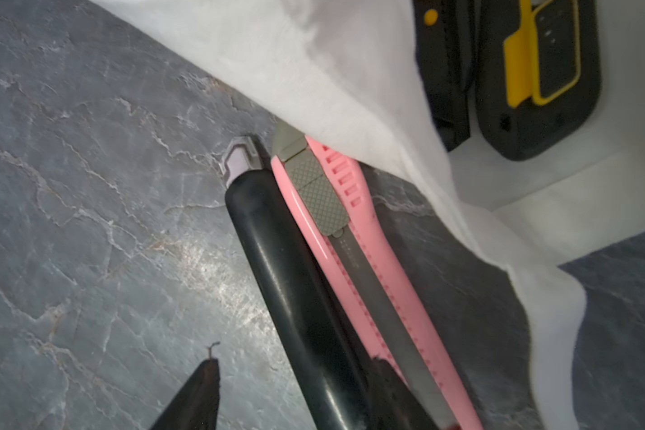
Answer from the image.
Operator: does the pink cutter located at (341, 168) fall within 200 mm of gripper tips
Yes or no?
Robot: yes
